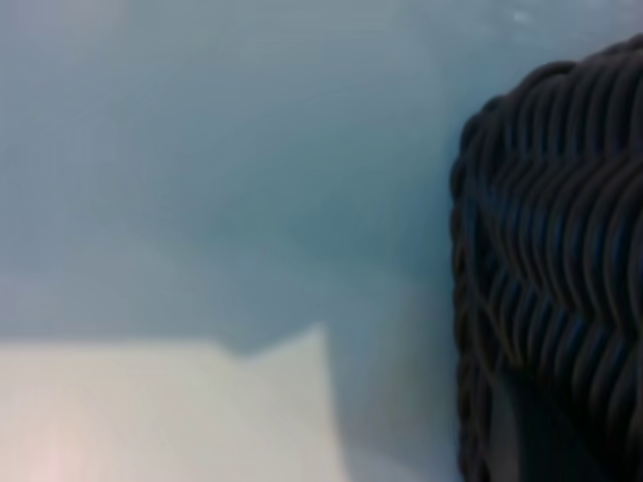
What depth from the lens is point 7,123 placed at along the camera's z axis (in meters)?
0.131

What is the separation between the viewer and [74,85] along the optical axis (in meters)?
0.132

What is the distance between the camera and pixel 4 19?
128mm

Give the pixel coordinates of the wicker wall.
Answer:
(553, 252)

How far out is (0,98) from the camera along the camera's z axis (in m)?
0.130
